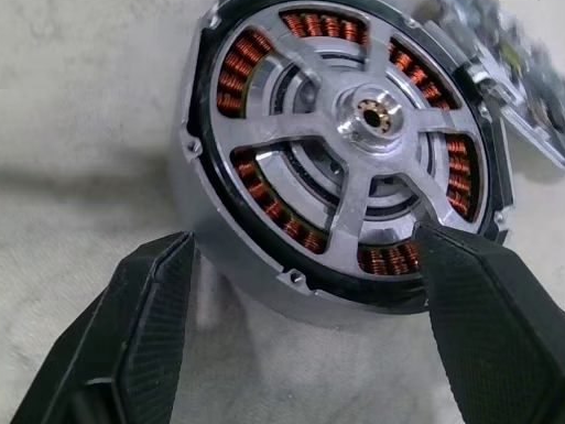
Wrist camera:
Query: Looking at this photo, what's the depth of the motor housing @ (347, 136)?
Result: 112 millimeters
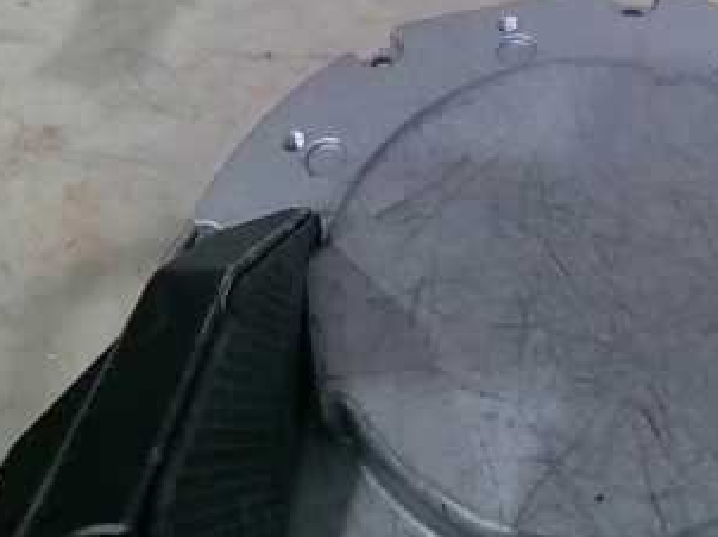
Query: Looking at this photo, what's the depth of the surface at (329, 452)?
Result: 96 millimeters
